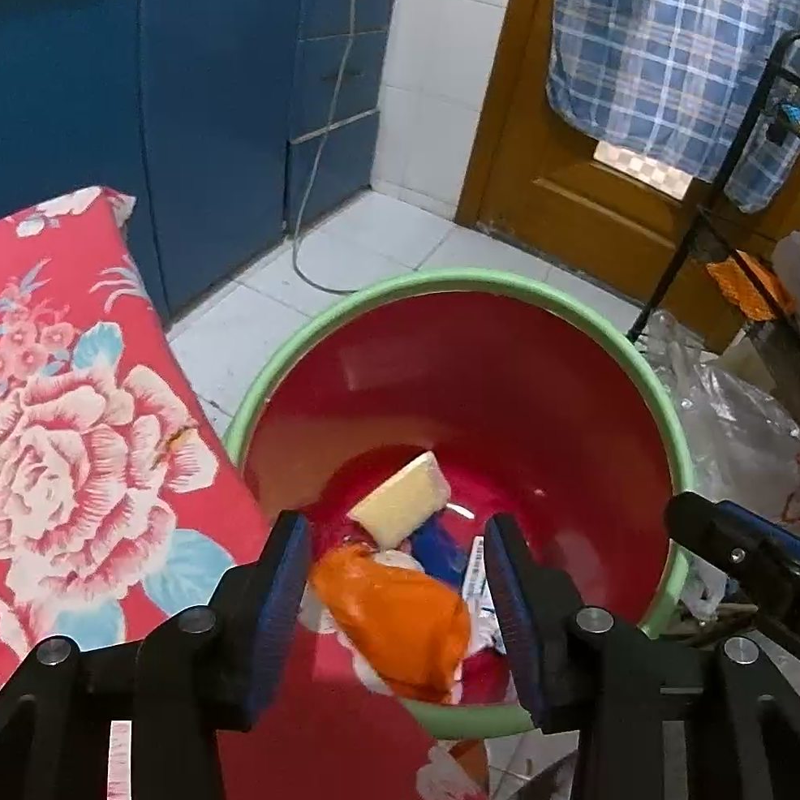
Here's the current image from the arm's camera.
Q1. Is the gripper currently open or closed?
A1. Open

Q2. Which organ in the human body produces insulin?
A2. The pancreas

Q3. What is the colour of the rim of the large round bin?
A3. Light green

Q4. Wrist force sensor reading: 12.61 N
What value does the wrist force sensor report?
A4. The wrist force sensor reports 12.61 N.

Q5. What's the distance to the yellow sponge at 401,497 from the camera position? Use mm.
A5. It's about 436 millimeters away.

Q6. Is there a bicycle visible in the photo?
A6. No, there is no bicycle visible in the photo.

